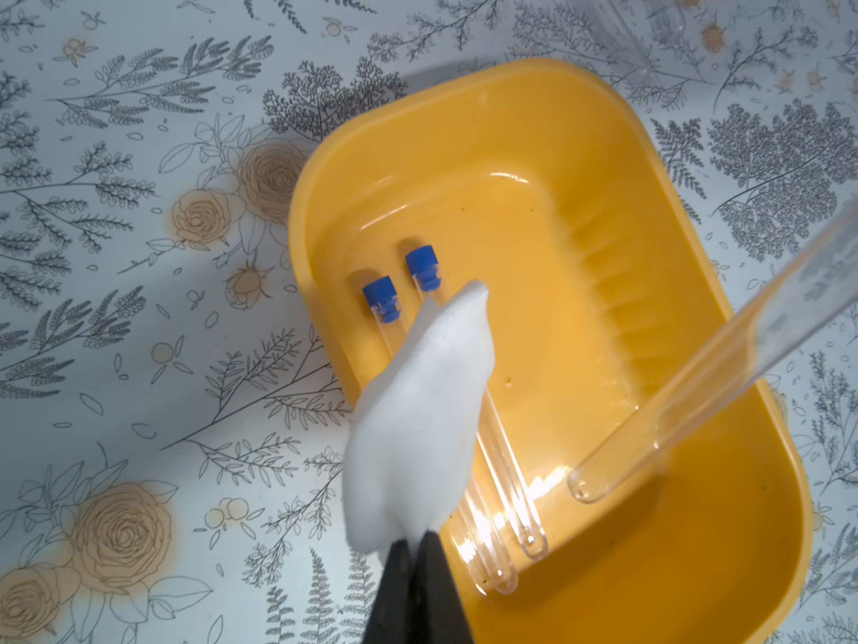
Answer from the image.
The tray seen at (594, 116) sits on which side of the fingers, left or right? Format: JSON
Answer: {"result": "right"}
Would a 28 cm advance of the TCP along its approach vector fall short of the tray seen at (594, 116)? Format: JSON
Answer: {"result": false}
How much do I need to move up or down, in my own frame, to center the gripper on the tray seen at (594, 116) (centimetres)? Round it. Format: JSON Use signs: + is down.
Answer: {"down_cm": -9}
